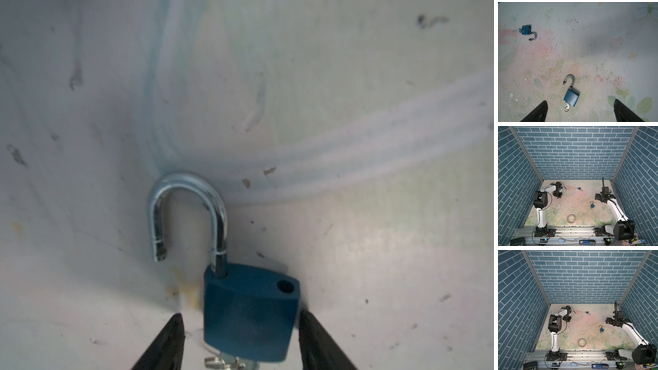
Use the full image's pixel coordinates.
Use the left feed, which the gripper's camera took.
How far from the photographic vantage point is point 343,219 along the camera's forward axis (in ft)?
0.252

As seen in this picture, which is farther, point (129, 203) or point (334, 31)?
point (129, 203)

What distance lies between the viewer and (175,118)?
72mm

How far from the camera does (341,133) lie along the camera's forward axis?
2.69 inches

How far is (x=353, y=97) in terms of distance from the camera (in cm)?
6.5

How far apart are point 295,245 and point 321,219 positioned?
0.014m

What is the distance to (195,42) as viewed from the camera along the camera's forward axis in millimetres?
65

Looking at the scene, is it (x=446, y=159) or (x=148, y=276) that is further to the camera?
(x=148, y=276)

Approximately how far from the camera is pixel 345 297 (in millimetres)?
87

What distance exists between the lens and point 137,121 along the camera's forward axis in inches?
2.87

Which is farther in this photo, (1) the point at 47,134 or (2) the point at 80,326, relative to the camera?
(2) the point at 80,326

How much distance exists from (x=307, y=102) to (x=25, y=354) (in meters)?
0.221

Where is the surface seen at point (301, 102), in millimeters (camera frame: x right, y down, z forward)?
(17, -23, 67)

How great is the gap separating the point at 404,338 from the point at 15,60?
18.2 centimetres

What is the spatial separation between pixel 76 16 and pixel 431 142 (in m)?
0.114

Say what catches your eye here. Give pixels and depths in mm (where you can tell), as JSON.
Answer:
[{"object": "key", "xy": [223, 363]}, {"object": "desk", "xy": [401, 256], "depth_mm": 79}]

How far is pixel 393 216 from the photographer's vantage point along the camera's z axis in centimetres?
7.5

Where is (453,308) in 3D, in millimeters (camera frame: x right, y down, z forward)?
(84, 47, 84)
